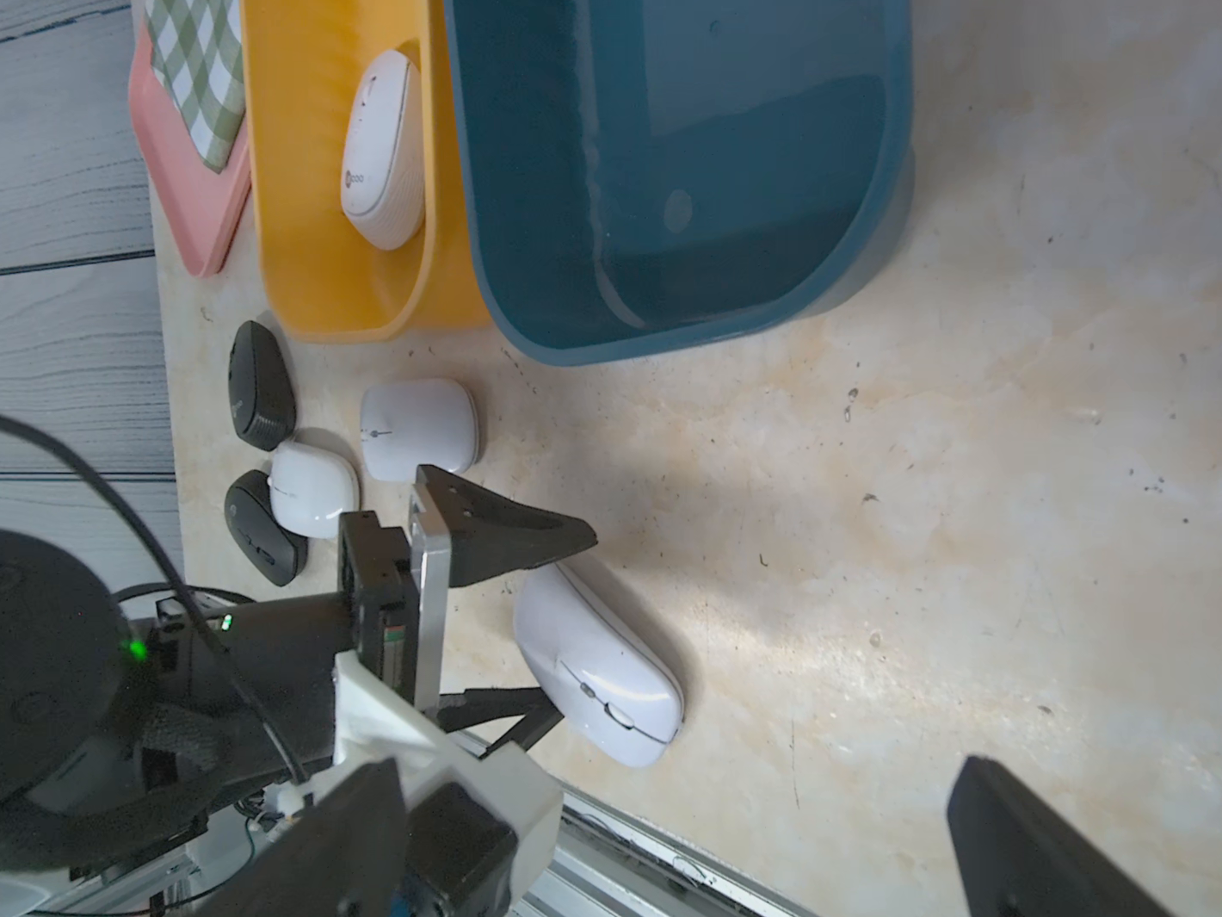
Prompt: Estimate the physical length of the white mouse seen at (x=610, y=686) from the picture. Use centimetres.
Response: approx. 10.1 centimetres

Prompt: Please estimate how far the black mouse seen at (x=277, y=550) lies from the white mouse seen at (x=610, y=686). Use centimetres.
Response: approx. 32.6 centimetres

